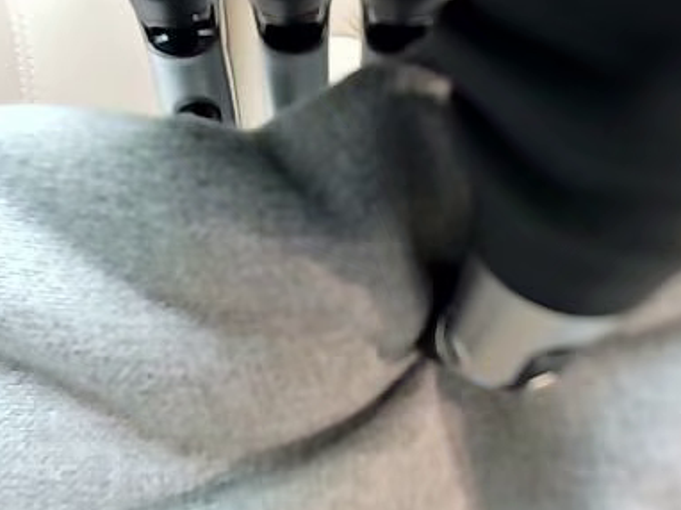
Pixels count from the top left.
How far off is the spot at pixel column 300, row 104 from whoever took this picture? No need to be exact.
9 centimeters
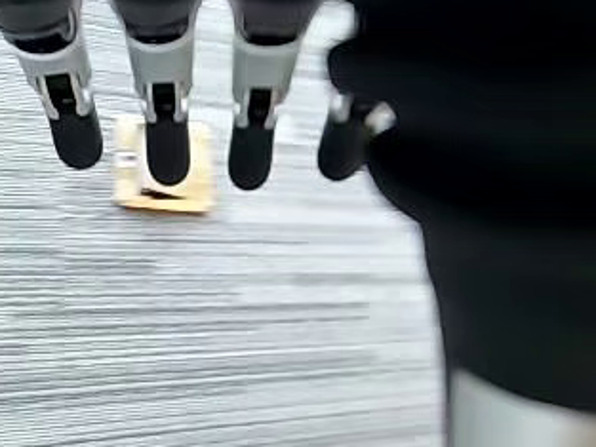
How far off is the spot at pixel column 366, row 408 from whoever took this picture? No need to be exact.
65 centimeters
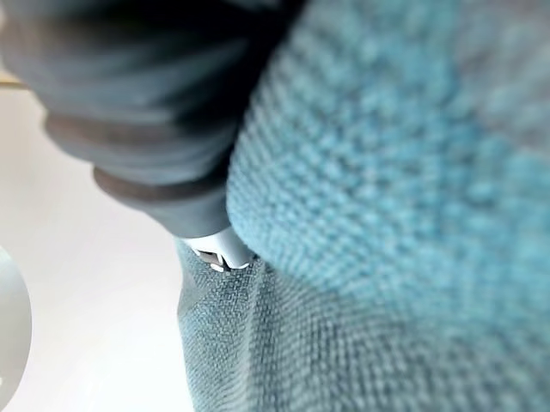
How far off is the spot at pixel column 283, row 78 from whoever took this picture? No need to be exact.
5 centimeters
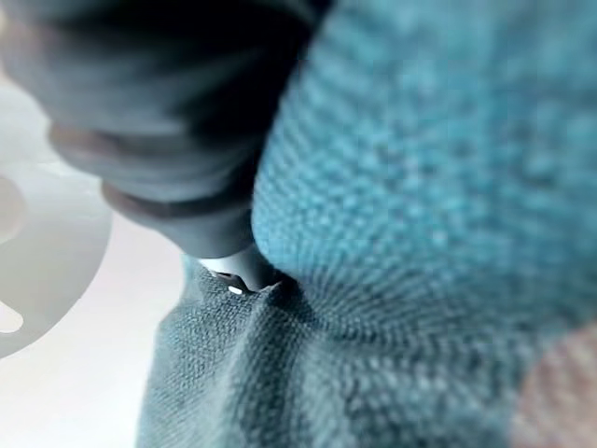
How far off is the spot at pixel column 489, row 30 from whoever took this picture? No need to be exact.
4 centimeters
